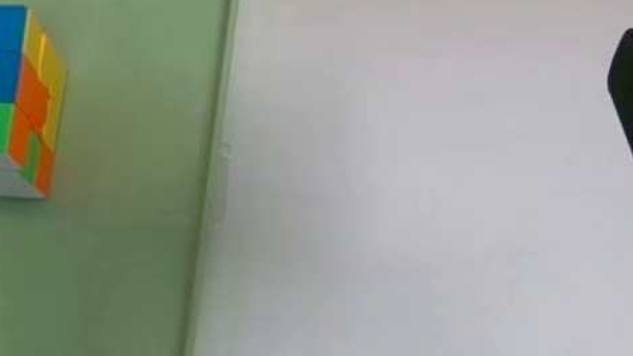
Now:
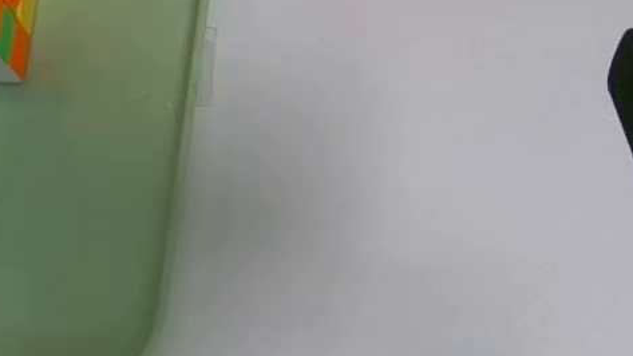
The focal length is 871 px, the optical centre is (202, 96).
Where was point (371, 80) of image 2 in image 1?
[377, 198]
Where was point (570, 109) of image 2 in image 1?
[566, 226]
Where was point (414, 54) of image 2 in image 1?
[417, 172]
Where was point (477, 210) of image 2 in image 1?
[479, 325]
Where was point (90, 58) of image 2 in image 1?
[110, 174]
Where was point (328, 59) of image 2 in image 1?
[336, 177]
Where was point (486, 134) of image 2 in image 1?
[487, 251]
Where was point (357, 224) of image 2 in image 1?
[365, 338]
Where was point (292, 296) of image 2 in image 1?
out of view
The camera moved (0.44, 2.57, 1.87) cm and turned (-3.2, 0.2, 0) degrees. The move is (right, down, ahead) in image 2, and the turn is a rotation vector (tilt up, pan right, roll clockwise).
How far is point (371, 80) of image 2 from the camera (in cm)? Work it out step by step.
In image 1: (377, 198)
Lens distortion: small
Without the rotation = (377, 198) rotated by (3.2, -0.2, 0) degrees = (373, 149)
Disparity in y = 149 - 80 = 69 px
Pixels from centre = 149 - 96 = 53 px
Depth = (focal length × move down - pixels from centre × move ahead) / disparity = (871 × 2.57 - 53 × 1.87) / 69 = (2238.47 - 99.11) / 69 = 2139.36 / 69 = 31.0 cm
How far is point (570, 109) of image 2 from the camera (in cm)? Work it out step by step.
In image 1: (566, 226)
Lens distortion: small
Without the rotation = (566, 226) rotated by (3.2, -0.2, 0) degrees = (560, 176)
Disparity in y = 176 - 109 = 67 px
Pixels from centre = 176 - 96 = 80 px
Depth = (focal length × move down - pixels from centre × move ahead) / disparity = (871 × 2.57 - 80 × 1.87) / 67 = (2238.47 - 149.6) / 67 = 2088.87 / 67 = 31.2 cm
